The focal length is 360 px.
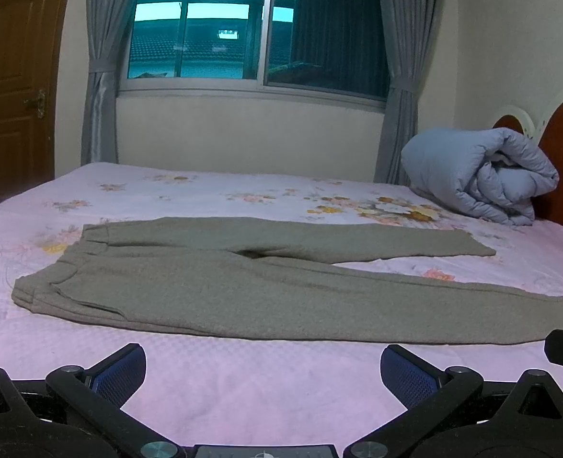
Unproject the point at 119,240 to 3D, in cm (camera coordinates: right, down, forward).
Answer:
(-26.0, 1.4, 53.3)

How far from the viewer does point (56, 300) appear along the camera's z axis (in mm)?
334

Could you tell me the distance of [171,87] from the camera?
180.9 centimetres

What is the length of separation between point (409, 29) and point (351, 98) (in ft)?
1.84

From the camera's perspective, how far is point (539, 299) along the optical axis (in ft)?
1.61

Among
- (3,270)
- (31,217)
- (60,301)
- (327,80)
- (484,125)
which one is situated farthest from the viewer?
(327,80)

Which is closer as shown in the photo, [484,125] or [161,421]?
[161,421]

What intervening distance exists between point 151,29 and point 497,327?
83.69 inches

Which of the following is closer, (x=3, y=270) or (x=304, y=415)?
(x=304, y=415)

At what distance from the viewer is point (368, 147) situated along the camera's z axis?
199.2 centimetres

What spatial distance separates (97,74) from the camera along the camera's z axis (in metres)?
1.57

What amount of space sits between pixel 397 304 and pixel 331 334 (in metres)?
0.14

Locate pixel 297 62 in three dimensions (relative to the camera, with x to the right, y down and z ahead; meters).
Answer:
(0.100, -0.954, 1.888)

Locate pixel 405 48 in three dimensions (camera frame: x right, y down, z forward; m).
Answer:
(0.702, -1.028, 1.757)

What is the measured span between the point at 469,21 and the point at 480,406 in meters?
2.34

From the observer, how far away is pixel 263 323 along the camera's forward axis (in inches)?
13.96

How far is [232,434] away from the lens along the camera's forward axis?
22.0 cm

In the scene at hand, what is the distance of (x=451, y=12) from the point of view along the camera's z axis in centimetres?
178.1

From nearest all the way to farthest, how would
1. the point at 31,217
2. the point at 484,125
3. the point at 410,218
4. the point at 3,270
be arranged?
1. the point at 3,270
2. the point at 31,217
3. the point at 410,218
4. the point at 484,125

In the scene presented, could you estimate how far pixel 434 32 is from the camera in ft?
5.81

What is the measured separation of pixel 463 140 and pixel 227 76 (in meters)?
1.32

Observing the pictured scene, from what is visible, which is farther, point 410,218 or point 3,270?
point 410,218

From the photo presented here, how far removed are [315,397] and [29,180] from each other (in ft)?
7.15
